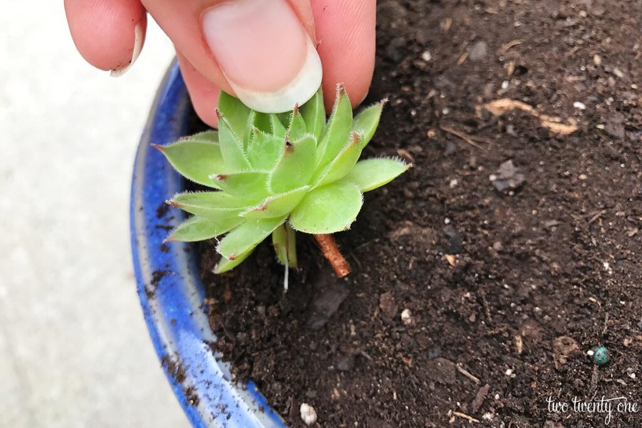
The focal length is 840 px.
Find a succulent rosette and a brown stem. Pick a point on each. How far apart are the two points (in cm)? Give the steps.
Succulent rosette: at (276, 176), depth ~ 10.8 cm
Brown stem: at (333, 254), depth ~ 11.6 cm
Difference across the image ~ 1.3 cm
Depth difference = 11.6 - 10.8 = 0.8 cm
Straight-line distance = sqrt(difference across the image**2 + depth difference**2) = sqrt(1.3**2 + 0.8**2) = 1.5 cm
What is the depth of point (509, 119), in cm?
12.7
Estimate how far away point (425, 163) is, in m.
0.13
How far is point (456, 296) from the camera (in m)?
0.12
